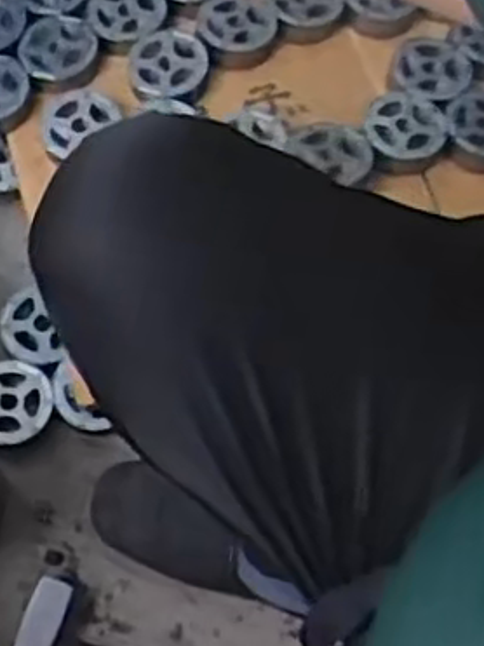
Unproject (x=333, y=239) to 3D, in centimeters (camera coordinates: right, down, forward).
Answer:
(4.7, -4.3, 57.7)

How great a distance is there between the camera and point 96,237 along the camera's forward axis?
554mm

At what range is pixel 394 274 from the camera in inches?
22.98

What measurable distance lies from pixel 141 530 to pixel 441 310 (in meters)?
0.42

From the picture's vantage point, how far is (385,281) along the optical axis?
58.4 centimetres

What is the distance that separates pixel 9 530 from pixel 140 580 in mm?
125

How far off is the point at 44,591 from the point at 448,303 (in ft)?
1.59

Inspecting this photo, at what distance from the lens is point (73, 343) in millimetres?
581

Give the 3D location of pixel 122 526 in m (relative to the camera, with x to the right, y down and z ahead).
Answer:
(-0.100, 0.170, 0.922)

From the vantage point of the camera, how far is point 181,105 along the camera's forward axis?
109.7 cm

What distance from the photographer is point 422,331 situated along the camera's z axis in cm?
59.1

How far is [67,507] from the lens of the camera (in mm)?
977

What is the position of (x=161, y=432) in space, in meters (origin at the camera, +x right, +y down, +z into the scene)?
(-0.043, 0.058, 0.587)

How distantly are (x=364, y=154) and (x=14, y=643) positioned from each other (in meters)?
0.54

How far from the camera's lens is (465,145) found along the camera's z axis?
1.07 meters

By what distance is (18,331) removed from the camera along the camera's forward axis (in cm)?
101.4

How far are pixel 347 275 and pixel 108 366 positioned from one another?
0.13 m
